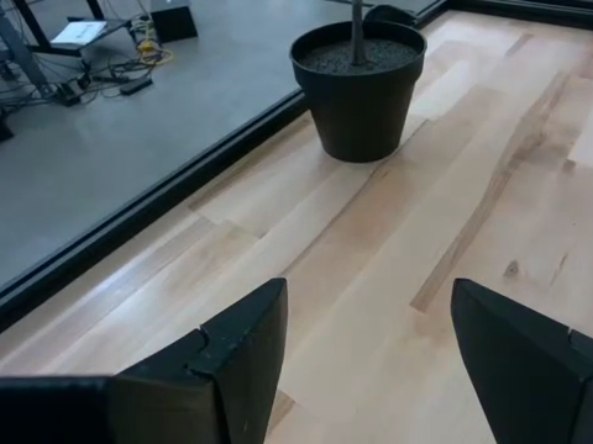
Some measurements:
depth difference (pixel 116,165 farther than pixel 447,91): 157.3 cm
